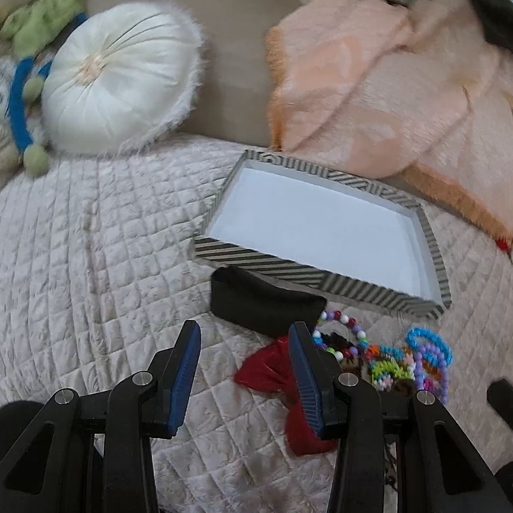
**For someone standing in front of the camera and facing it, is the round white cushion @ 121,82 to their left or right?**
right

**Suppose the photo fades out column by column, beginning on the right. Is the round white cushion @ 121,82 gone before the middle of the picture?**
no

